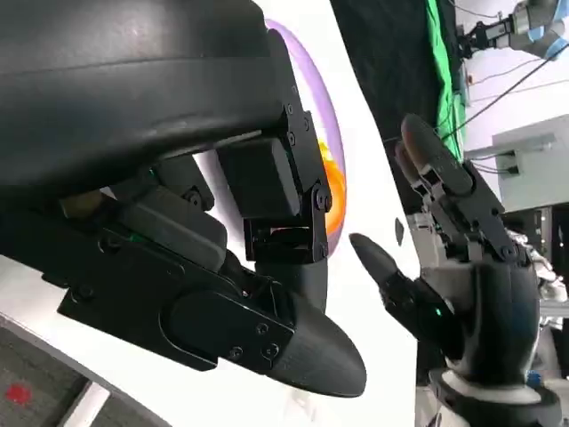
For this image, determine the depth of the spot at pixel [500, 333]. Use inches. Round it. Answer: 7 in
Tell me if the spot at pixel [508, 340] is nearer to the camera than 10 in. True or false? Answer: true
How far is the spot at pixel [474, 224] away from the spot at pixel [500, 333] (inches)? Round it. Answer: 2 in
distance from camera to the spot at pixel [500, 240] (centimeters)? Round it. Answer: 18 cm
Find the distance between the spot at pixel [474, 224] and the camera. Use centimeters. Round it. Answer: 19 cm
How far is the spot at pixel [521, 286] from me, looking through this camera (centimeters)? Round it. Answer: 17 cm
